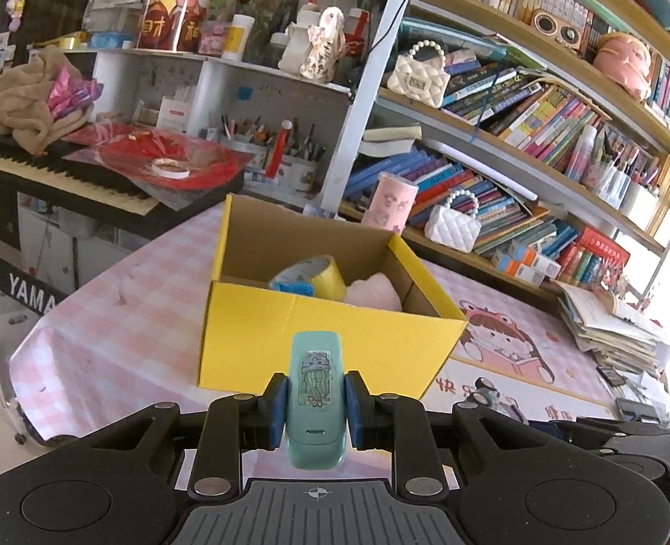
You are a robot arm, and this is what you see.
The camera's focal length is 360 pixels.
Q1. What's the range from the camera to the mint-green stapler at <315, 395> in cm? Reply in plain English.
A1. The depth is 11.5 cm.

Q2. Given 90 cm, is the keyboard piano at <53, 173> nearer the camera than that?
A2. Yes

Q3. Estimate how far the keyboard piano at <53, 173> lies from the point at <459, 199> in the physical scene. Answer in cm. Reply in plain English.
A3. 96.2 cm

